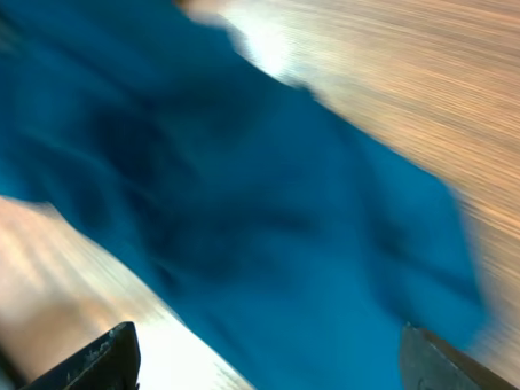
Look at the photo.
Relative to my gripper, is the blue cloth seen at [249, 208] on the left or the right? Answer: left
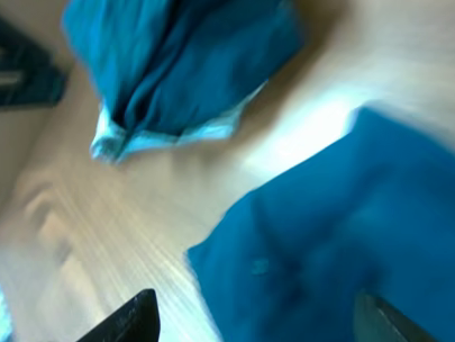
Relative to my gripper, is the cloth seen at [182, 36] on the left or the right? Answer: left
